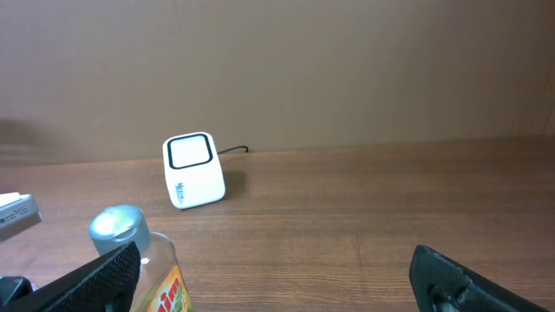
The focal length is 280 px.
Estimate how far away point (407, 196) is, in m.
0.436
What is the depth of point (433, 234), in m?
0.357
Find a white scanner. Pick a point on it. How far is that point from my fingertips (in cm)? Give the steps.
Where the fingertips would meet: at (274, 258), depth ≈ 9.5 cm
White scanner: at (195, 183), depth ≈ 45.0 cm
Forward = object depth - fingertip depth = 45.0 - 9.5 = 35.5 cm
Right of the fingertips ≈ -12.6 cm
Down from the fingertips ≈ 1.0 cm
Straight-line distance = √(forward² + right² + down²) = √(35.5² + (-12.6)² + 1.0²) = 37.7 cm
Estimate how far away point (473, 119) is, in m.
0.565
